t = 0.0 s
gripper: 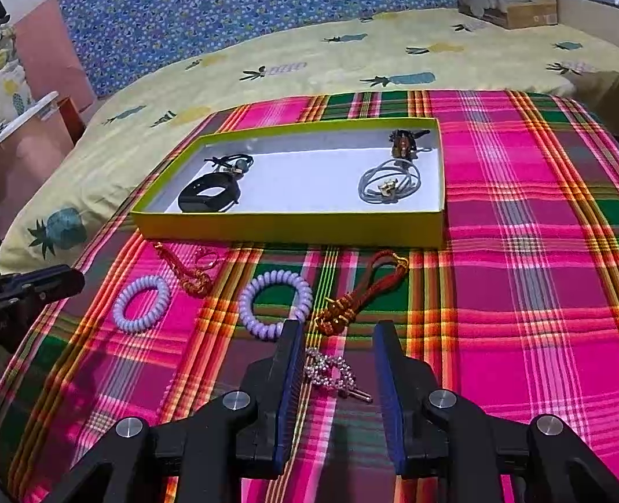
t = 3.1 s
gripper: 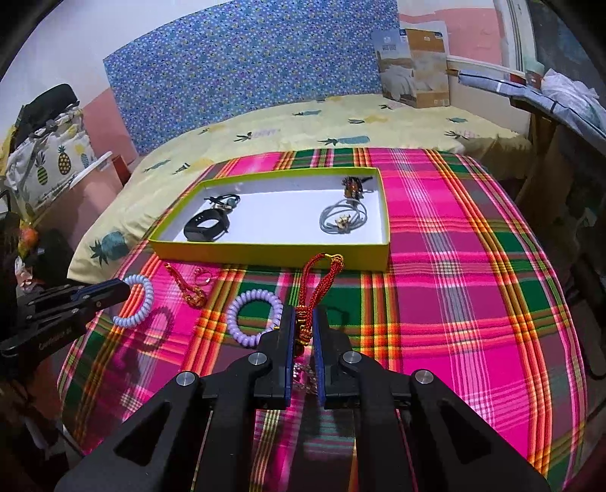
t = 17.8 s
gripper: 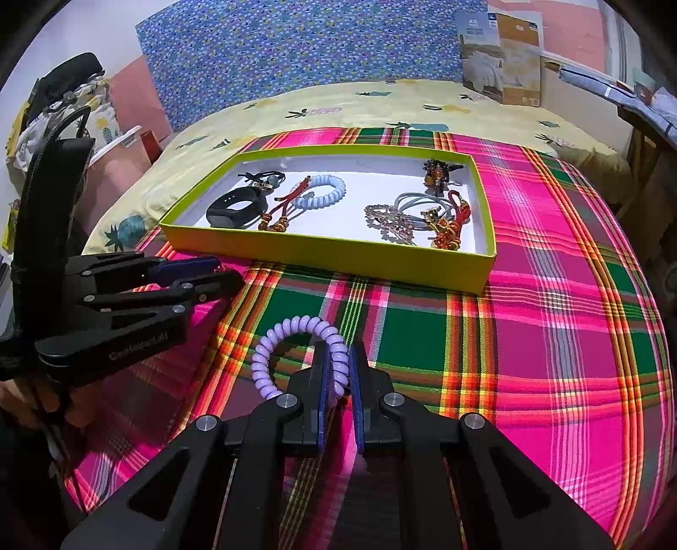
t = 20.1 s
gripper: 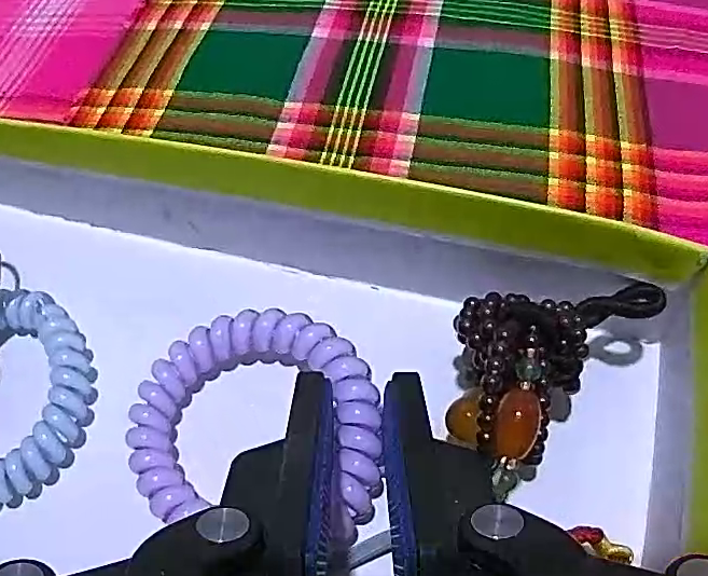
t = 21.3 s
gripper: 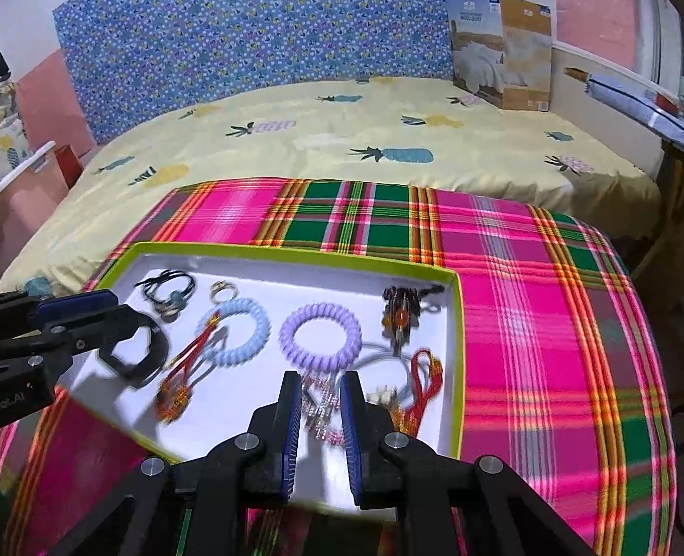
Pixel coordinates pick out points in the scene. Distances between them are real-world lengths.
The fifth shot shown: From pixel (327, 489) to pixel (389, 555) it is 5 cm.
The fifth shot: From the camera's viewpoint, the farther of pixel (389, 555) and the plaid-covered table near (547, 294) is the plaid-covered table near (547, 294).
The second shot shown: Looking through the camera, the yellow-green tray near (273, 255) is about 22 cm away.
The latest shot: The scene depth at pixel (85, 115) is 90 cm.
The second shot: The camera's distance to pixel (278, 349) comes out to 8 cm.
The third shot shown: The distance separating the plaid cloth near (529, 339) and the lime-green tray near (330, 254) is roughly 14 cm.
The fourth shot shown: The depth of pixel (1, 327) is 15 cm.
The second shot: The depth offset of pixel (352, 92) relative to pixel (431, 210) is 103 cm.
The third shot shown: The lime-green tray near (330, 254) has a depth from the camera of 16 cm.
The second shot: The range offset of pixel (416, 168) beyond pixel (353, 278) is 13 cm.
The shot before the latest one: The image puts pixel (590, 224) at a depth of 12 cm.
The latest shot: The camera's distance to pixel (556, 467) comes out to 13 cm.
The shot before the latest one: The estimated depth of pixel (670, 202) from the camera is 16 cm.
